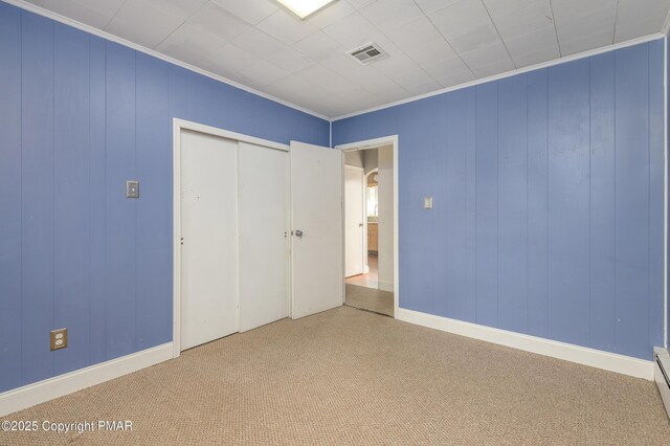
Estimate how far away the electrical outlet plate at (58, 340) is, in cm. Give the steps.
Opposite edges: (58, 328), (58, 349)
Physical span ~ 13.9 cm
Apparent span = 349 - 328 = 21 px
Focal length ~ 310 px
Depth = focal length * physical span / apparent span = 310 * 13.9 / 21 = 205.2 cm
